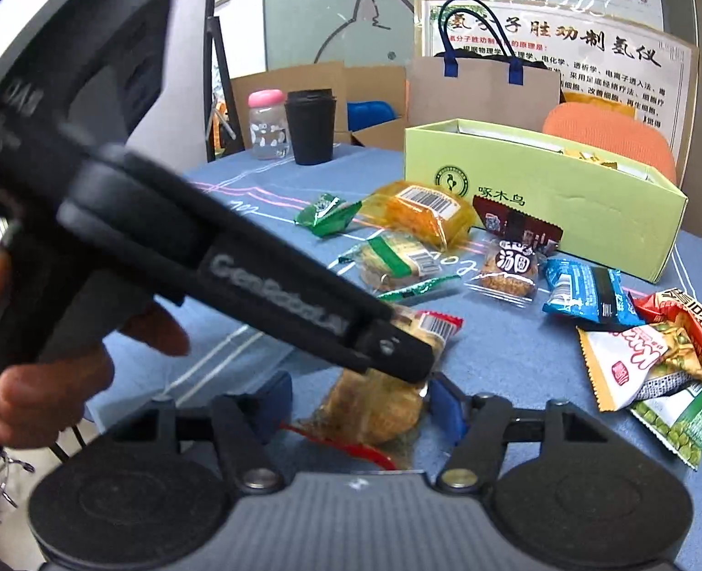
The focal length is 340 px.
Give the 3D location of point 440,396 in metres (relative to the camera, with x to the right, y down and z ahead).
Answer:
(0.033, 0.042, 0.120)

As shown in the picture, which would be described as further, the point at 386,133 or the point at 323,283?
the point at 386,133

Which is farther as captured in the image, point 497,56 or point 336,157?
point 497,56

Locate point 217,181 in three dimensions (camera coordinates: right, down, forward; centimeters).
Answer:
(-22.2, -17.3, 51.8)

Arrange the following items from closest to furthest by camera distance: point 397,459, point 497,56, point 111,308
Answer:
point 111,308, point 397,459, point 497,56

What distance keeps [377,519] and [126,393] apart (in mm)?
189

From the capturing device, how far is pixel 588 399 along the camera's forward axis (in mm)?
147

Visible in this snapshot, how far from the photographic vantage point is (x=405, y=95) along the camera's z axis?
2.823 ft

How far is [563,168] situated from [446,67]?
2.394 ft

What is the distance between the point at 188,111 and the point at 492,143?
2.636 ft

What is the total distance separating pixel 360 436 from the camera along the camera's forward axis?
133 mm

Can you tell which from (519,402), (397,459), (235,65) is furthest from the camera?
(235,65)

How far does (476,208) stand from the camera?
249mm

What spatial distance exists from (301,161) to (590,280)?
473 millimetres

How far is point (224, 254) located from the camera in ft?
0.201

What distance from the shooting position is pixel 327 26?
1159 millimetres

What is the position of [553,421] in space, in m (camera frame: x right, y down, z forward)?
(0.053, 0.035, 0.074)

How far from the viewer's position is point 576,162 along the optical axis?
231 mm

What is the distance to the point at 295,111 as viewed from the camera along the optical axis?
49.4 cm

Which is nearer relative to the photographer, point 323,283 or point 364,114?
point 323,283

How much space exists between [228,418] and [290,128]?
1.757 ft

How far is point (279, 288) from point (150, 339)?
77mm

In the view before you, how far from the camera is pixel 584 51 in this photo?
2.190ft
